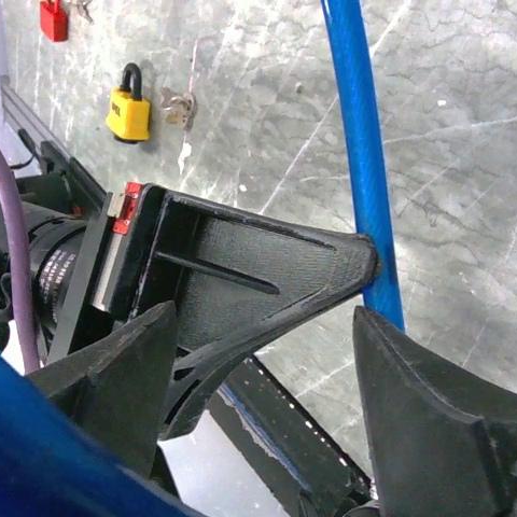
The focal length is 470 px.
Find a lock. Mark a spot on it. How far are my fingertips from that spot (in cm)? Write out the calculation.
Where the fingertips would meet: pixel (263, 315), depth ≈ 14.9 cm
Lock: pixel (129, 108), depth ≈ 41.6 cm
Ahead = object depth - fingertip depth = 41.6 - 14.9 = 26.7 cm
Right of the fingertips ≈ -13.0 cm
Down from the fingertips ≈ -15.1 cm
Distance = √(ahead² + right² + down²) = √(26.7² + (-13.0)² + (-15.1)²) = 33.3 cm
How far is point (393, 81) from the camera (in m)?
0.24
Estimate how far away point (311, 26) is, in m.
0.27
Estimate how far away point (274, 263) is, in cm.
16.7
